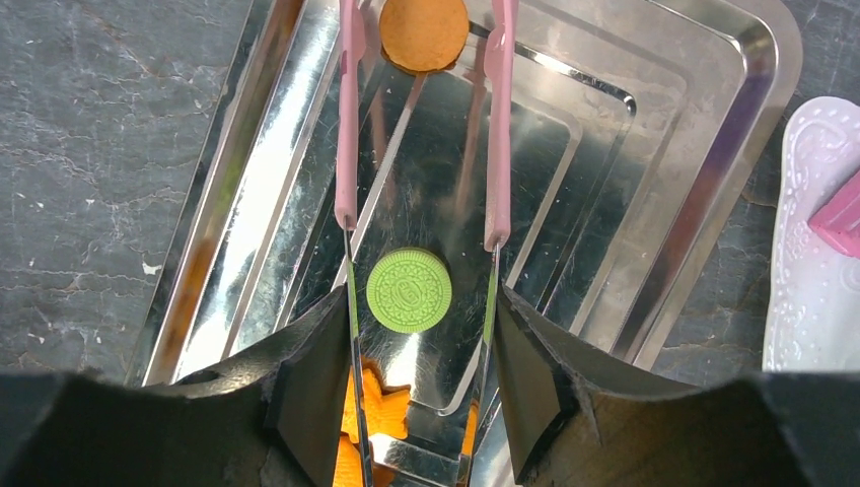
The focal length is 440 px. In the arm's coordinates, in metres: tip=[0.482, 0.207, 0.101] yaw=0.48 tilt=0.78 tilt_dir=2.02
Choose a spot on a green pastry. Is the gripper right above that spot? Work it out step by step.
Green pastry: at (409, 290)
Spot straight below the gripper: (420, 261)
Gap right in the picture ≈ -0.005 m
Gap up in the picture ≈ -0.016 m
Picture right, in the arm's axes = (cos(yaw), sin(yaw)) = (cos(0.48), sin(0.48)) = (0.887, 0.462)
Picture up, in the arm's axes = (-sin(yaw), cos(yaw)) = (-0.462, 0.887)
Move = gap right × picture right + gap up × picture up = -0.005 × (0.887, 0.462) + (-0.016) × (-0.462, 0.887) = (0.003, -0.017) m
Goal = tip + move = (0.482, 0.207) + (0.003, -0.017) = (0.485, 0.190) m
Distance to move = √(0.003² + (-0.017)²) = 0.017 m
Lined up (within 0.02 m)? 0.017 < 0.02, so yes
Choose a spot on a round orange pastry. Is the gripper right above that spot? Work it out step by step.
Round orange pastry: at (423, 32)
Spot straight below the gripper: (420, 261)
Gap right in the picture ≈ 0.002 m
Gap up in the picture ≈ 0.112 m
Picture right, in the arm's axes = (cos(yaw), sin(yaw)) = (cos(0.48), sin(0.48)) = (0.887, 0.462)
Picture up, in the arm's axes = (-sin(yaw), cos(yaw)) = (-0.462, 0.887)
Move = gap right × picture right + gap up × picture up = 0.002 × (0.887, 0.462) + 0.112 × (-0.462, 0.887) = (-0.050, 0.100) m
Goal = tip + move = (0.482, 0.207) + (-0.050, 0.100) = (0.432, 0.307) m
Distance to move = √((-0.050)² + 0.100²) = 0.112 m
Lined up (within 0.02 m)? 0.112 ≥ 0.02, so no
